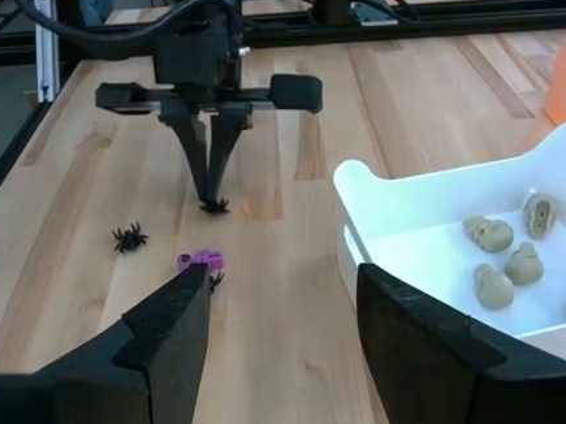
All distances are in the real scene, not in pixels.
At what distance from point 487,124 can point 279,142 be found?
0.212 meters

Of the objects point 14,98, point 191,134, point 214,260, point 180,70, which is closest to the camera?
point 180,70

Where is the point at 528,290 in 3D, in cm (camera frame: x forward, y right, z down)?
(29.6, 16.5, 5.3)

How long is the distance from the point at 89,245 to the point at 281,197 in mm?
167

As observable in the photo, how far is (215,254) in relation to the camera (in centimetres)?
32.3

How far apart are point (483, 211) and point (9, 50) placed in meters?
0.644

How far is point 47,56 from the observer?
50.8 centimetres

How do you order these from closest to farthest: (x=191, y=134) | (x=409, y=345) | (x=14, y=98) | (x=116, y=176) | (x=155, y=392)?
(x=155, y=392), (x=409, y=345), (x=191, y=134), (x=116, y=176), (x=14, y=98)

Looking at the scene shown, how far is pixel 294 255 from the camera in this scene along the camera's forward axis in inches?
12.84

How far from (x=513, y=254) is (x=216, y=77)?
239 mm

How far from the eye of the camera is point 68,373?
5.4 centimetres

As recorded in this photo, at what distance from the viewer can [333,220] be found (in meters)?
0.353

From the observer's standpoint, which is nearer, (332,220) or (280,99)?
(280,99)

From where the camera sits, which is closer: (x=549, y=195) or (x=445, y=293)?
(x=445, y=293)

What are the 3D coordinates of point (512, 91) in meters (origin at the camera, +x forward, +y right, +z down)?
(0.485, 0.252, -0.133)

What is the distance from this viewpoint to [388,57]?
552 mm

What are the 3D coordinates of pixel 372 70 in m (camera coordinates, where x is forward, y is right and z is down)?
(0.529, 0.109, -0.173)

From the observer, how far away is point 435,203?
1.054 feet

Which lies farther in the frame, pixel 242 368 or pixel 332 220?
pixel 332 220

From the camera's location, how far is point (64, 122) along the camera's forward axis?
468mm

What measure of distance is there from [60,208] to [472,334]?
14.80 inches

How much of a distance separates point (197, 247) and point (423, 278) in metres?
0.170

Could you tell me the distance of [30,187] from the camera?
15.26 inches
